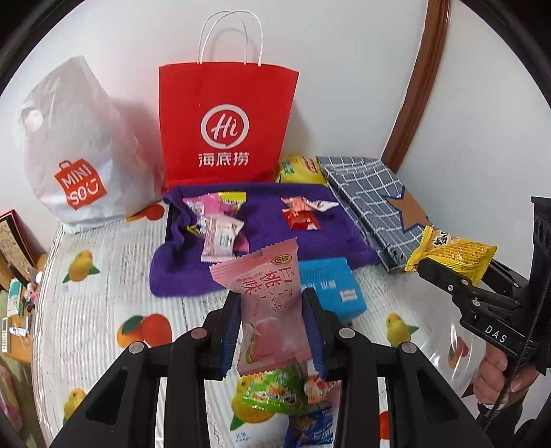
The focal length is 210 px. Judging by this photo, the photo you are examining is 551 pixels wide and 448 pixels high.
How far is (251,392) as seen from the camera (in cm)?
18.8

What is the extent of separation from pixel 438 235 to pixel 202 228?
1.056 ft

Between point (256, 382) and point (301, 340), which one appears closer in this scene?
point (301, 340)

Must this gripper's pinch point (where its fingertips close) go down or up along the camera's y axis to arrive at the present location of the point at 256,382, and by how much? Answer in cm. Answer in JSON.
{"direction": "down", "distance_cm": 12.0}

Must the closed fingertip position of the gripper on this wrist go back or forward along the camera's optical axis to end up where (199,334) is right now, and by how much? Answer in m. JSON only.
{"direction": "back", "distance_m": 0.056}

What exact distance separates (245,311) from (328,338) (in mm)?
60

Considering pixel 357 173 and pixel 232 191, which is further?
pixel 357 173

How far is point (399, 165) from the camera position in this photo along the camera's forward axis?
0.621 meters

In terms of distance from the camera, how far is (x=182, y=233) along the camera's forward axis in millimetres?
331

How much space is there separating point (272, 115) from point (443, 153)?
0.536 m

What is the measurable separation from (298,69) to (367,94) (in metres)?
0.227

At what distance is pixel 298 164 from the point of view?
485mm

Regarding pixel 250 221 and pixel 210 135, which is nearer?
pixel 210 135

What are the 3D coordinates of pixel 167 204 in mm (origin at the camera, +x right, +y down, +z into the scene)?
(-212, -71, 389)

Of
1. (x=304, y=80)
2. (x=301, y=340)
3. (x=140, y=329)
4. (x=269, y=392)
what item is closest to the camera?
(x=301, y=340)

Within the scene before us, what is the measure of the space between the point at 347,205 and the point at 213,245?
0.968ft

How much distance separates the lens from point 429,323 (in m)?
0.290

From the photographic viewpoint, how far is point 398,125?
53.8 cm

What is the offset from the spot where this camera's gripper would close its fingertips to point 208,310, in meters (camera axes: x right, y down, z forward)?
(-0.085, 0.060, 0.133)

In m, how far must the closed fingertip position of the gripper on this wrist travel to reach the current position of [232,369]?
0.154

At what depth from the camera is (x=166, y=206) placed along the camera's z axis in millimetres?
386

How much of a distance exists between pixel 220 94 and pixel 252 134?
0.097 m

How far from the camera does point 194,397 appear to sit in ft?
0.146

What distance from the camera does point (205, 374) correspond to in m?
0.062

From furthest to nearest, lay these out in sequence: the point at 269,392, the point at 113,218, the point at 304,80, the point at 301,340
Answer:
the point at 304,80 → the point at 113,218 → the point at 269,392 → the point at 301,340

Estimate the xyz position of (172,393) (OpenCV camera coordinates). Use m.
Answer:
(-0.029, 0.044, 0.044)

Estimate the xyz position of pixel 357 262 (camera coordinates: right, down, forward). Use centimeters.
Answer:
(15.0, 4.0, 34.5)
